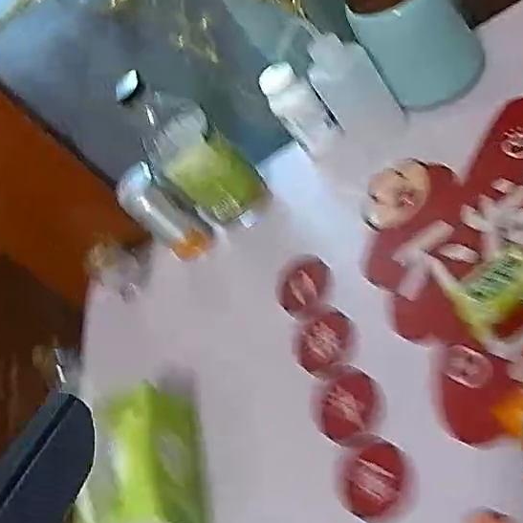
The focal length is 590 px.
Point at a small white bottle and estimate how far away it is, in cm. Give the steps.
Location: (298, 110)
Endpoints: (267, 67), (328, 146)
Size in the image = √((328 - 267)² + (146 - 67)²) = 100 px
Physical size ≈ 10.3 cm
Distance = focal length × physical size / size in the image = 590 × 10.3 / 100 = 60.8 cm
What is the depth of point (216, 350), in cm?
54.3
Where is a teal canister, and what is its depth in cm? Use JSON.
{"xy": [404, 19], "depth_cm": 49.4}
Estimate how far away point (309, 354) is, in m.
0.483
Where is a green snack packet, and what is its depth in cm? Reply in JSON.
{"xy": [150, 464], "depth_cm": 41.7}
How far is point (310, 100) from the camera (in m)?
0.561
